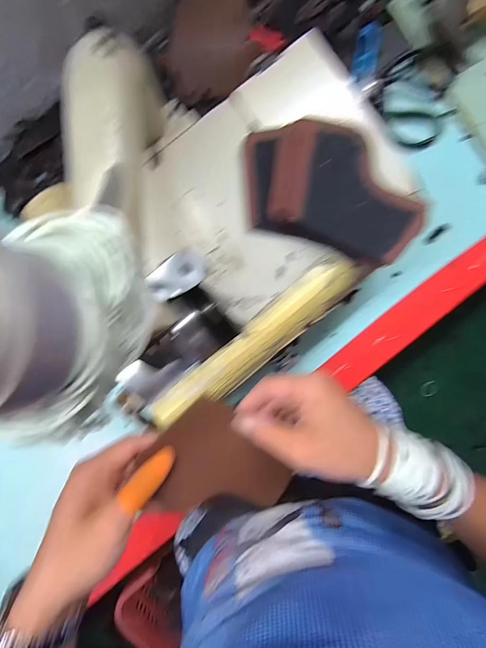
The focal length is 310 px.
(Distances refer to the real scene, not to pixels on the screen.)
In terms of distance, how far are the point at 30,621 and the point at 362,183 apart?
1.329 ft

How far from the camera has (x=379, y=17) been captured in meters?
0.404

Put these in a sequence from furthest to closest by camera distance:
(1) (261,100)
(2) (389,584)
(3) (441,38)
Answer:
1. (3) (441,38)
2. (1) (261,100)
3. (2) (389,584)

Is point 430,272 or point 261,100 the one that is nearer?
point 261,100

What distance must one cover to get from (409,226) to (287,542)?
0.300m

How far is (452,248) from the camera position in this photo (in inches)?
17.69

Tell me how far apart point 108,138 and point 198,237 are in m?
0.126

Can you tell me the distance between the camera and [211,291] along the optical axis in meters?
0.291

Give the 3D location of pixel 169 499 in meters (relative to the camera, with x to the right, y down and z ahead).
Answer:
(-0.061, 0.145, 0.254)

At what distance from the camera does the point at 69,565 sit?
0.661 feet

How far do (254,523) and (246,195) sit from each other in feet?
1.020

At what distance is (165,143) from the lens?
280mm

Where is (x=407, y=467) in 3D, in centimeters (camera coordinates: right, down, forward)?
(11.5, 10.0, 21.3)

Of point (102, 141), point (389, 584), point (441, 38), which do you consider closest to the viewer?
point (102, 141)

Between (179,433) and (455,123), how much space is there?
21.01 inches

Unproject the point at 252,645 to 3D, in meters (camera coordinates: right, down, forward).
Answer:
(0.006, 0.194, 0.185)

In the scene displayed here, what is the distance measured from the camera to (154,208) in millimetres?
284

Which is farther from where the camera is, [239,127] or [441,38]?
[441,38]

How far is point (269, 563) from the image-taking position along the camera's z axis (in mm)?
253

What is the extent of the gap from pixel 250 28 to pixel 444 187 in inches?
12.95

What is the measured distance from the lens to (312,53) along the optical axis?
0.281 meters

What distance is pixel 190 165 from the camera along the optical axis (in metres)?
0.285

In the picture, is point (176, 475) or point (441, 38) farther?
point (441, 38)
